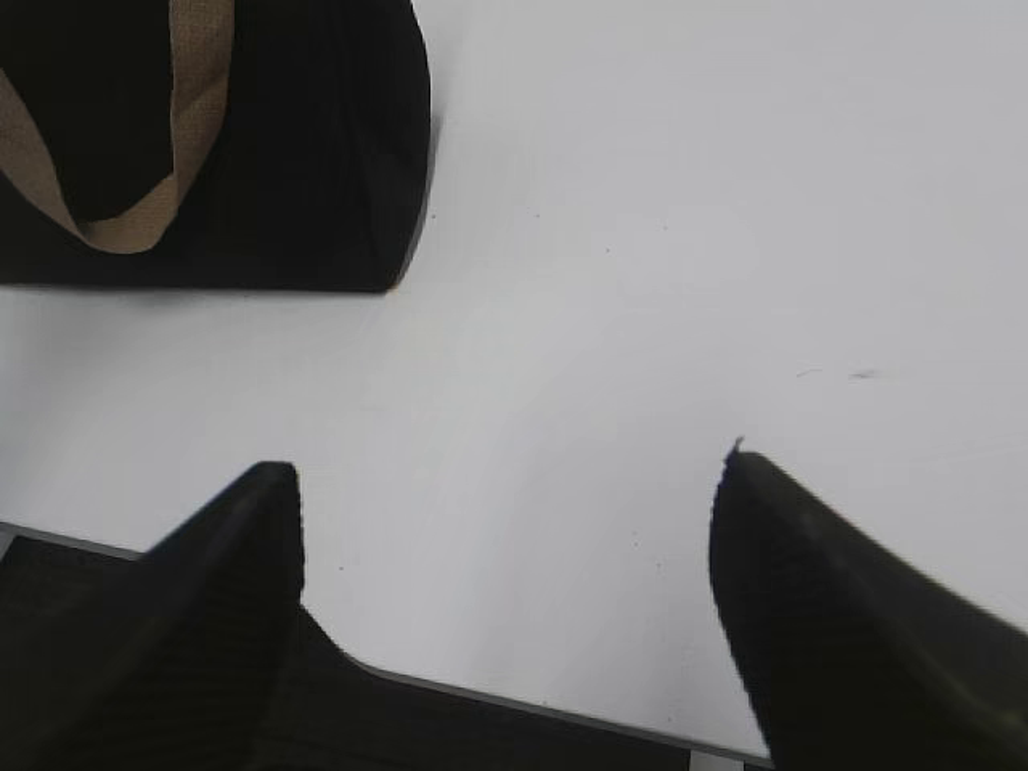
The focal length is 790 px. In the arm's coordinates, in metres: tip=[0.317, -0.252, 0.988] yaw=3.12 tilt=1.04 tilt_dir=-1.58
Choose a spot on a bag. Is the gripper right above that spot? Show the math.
Bag: at (307, 145)
Where the gripper would land: (512, 759)
Error right in the image ≈ -0.090 m
Error up in the image ≈ 0.242 m
Image right, in the arm's axes = (cos(yaw), sin(yaw)) = (cos(3.12), sin(3.12)) = (-1.000, 0.022)
Image up, in the arm's axes = (-sin(yaw), cos(yaw)) = (-0.022, -1.000)
Move = error right × image right + error up × image up = -0.090 × (-1.000, 0.022) + 0.242 × (-0.022, -1.000) = (0.085, -0.244) m
Goal = tip + move = (0.317, -0.252) + (0.085, -0.244) = (0.402, -0.496) m
Length of the move = √(0.085² + (-0.244)²) = 0.258 m
Lined up (within 0.02 m)? 0.258 ≥ 0.02, so no
